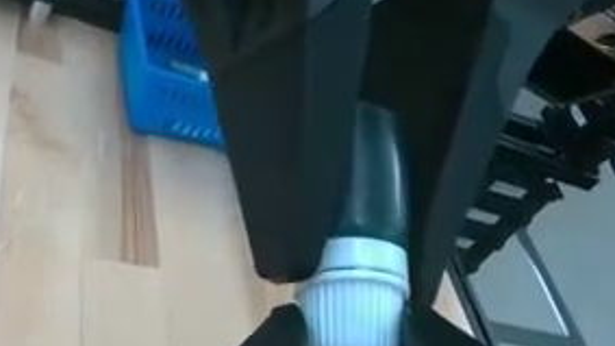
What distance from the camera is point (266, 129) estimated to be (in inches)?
4.31

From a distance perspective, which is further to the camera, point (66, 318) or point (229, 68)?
point (66, 318)

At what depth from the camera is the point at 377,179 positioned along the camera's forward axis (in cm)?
11.0

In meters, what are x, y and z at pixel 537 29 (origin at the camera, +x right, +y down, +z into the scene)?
(0.043, -0.027, 0.133)

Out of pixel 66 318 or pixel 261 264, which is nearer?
pixel 261 264

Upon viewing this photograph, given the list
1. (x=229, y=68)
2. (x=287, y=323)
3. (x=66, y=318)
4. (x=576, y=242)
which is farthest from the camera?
(x=576, y=242)

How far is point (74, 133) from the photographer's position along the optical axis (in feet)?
1.40

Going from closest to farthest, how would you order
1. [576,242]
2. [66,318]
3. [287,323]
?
[287,323] → [66,318] → [576,242]

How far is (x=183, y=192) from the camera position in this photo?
0.44 m

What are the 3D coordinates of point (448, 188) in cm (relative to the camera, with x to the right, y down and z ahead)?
(2.4, 0.3, 11.9)

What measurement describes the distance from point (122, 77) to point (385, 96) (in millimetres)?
375

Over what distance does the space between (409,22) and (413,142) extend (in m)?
0.03

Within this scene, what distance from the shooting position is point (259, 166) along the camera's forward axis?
0.11 metres

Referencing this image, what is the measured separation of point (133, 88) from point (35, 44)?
0.08 m

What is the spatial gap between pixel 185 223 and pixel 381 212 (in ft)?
1.07

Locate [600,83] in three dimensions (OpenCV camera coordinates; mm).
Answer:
(79, -24, 193)

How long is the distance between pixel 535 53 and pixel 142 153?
0.35m

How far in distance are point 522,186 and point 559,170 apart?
0.140 feet

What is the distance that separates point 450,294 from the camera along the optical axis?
1.676ft

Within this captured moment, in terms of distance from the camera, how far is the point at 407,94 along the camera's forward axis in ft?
0.44

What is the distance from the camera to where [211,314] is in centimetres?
38.2

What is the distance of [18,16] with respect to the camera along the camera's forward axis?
0.48 meters
